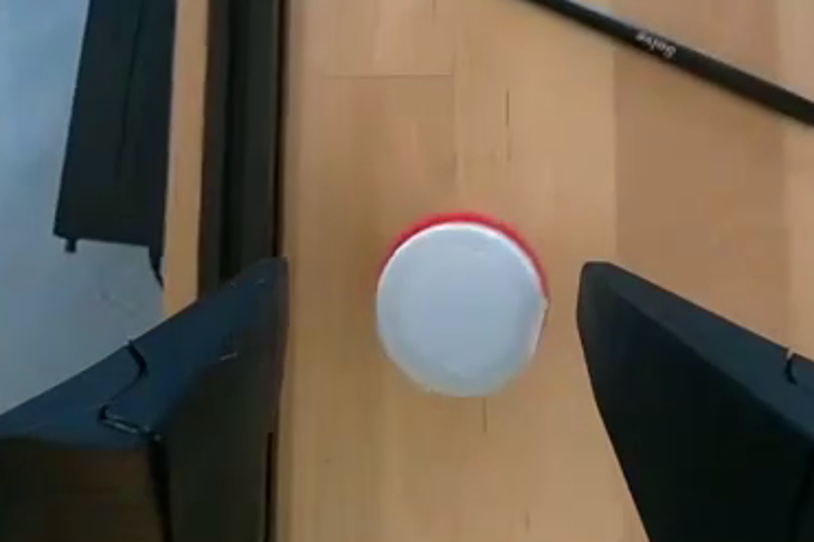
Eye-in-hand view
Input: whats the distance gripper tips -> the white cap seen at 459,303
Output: ~0.005 metres.
